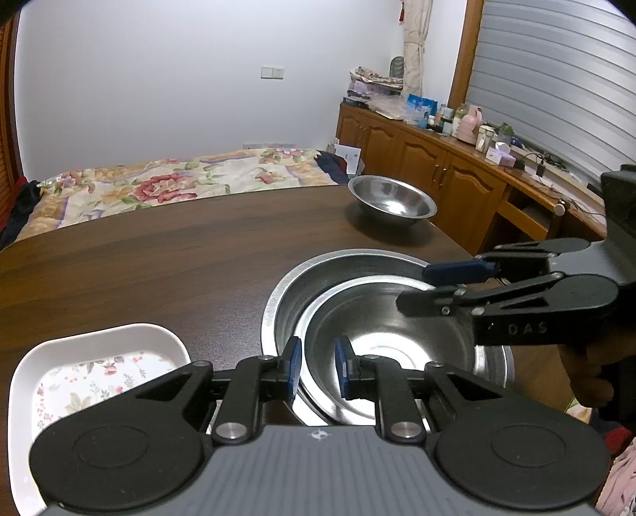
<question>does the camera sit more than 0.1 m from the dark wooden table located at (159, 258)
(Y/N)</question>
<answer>Y.</answer>
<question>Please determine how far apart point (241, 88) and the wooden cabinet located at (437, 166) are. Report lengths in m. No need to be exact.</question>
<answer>1.4 m.</answer>
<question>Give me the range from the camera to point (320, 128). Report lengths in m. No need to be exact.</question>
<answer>2.2 m.</answer>
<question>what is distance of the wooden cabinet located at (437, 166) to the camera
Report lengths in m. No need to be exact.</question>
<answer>1.4 m.</answer>
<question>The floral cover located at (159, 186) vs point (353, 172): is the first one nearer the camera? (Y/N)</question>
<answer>Y.</answer>
